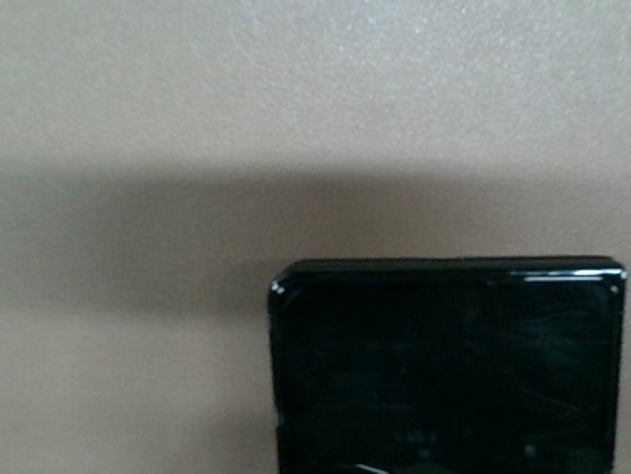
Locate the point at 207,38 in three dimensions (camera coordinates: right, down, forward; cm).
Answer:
(-1.9, -3.6, 12.4)

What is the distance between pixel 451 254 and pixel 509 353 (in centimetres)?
2.3

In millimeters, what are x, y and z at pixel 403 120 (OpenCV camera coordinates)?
(17, -22, 122)

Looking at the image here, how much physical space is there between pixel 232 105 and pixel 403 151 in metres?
0.033

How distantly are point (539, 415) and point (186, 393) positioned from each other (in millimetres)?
74

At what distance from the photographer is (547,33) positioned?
0.381ft

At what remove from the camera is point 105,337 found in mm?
139

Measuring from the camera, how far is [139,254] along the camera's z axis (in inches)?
5.27

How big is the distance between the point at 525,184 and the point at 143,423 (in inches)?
3.75

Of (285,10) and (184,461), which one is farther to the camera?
(184,461)

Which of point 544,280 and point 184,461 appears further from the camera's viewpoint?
point 184,461

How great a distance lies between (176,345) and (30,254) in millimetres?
34

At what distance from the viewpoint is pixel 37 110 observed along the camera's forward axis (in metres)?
0.130

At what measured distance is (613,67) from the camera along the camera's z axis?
0.380ft

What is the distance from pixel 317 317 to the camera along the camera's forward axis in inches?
4.90

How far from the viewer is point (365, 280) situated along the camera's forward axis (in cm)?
12.2

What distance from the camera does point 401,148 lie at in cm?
12.4

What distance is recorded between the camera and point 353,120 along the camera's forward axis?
12.4cm

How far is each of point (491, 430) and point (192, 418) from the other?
0.209 ft

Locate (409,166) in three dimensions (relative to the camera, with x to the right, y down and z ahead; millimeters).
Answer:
(18, -14, 124)
